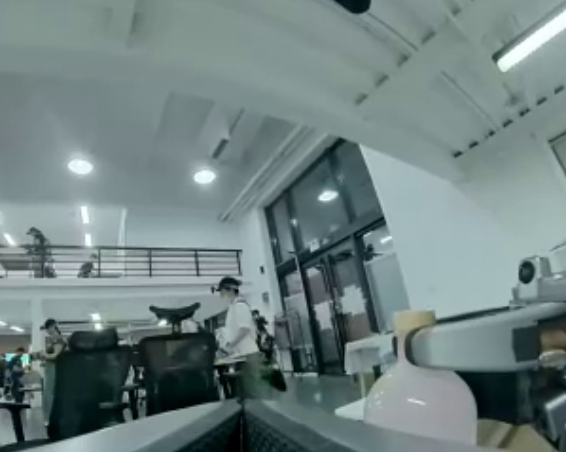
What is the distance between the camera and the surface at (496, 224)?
About 3.11 metres

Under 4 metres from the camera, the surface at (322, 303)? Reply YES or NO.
NO

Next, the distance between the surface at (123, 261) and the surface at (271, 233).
About 3.75 metres

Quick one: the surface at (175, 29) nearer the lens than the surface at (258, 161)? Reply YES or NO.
YES

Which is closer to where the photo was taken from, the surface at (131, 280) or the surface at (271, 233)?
The surface at (131, 280)

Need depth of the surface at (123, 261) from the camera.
About 6.08 metres

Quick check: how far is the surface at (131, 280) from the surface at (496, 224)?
About 6.50 metres

